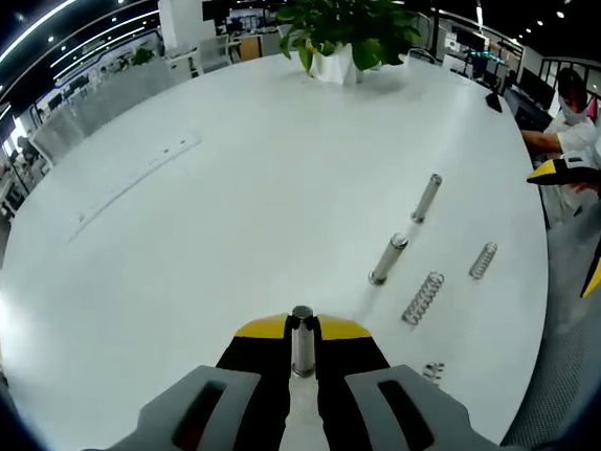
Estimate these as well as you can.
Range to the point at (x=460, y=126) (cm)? The camera is 38 cm from the point at (x=460, y=126).
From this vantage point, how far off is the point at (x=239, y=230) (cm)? Depth: 22 cm.
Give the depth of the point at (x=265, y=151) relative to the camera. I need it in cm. Roughly 30 cm.
